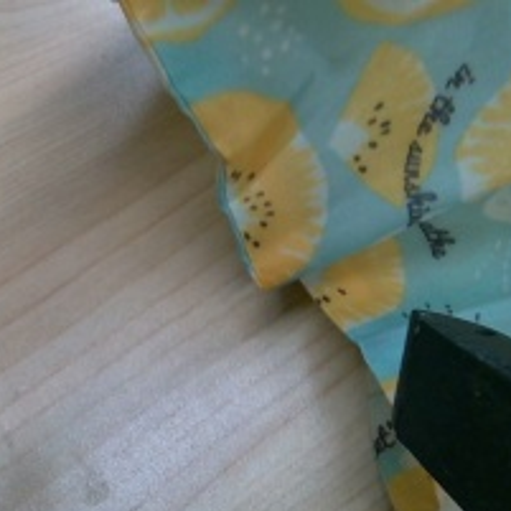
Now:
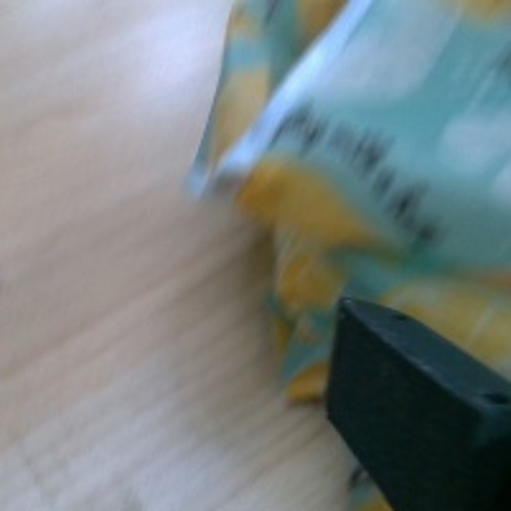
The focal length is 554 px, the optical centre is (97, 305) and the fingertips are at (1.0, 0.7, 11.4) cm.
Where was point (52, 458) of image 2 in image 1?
out of view
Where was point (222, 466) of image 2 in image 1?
[212, 432]
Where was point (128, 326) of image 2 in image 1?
[90, 258]
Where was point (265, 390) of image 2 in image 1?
[268, 331]
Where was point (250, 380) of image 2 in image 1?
[247, 319]
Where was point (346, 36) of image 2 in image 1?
out of view
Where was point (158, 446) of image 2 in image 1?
[129, 410]
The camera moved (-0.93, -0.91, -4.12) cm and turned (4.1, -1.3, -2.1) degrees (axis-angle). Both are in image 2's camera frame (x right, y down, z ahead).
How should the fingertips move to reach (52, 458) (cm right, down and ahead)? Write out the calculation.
Same point in image 1: out of view, so can't triangulate
Depth by eye ≈ 17.4 cm
Right of the camera = (x - centre x) * depth / focal length = (52 - 97) * 17.4 / 554 = -1.4 cm
Down from the camera = (y - centre y) * depth / focal length = (458 - 305) * 17.4 / 554 = 4.8 cm
From the fingertips = (right, down, depth) - fingertips = (-1.4, 4.8, 17.4) - (1.0, 0.7, 11.4) = (-2.4, 4.1, 6.0) cm
Between the fingers? no
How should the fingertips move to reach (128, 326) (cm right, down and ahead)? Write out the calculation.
Same point in image 1: (90, 258)
Lens distortion: small
With the camera's turn undone = (90, 258) rotated by (-4.1, 1.3, 2.1) degrees = (104, 298)
Shift in y = 298 - 326 = -28 px
Pixels from centre = 298 - 305 = -7 px
Depth = (focal length * move down - pixels from centre * move ahead) / shift = (554 * (-0.91) - (-7) * (-4.12)) / (-28) = (-504.14 - 28.84) / (-28) = -532.98 / (-28) = 19.0 cm
Right of the camera = (x - centre x) * depth / focal length = (128 - 97) * 19.0 / 554 = 1.1 cm
Down from the camera = (y - centre y) * depth / focal length = (326 - 305) * 19.0 / 554 = 0.7 cm
From the fingertips = (right, down, depth) - fingertips = (1.1, 0.7, 19.0) - (1.0, 0.7, 11.4) = (0.1, 0.0, 7.6) cm
Between the fingers? no
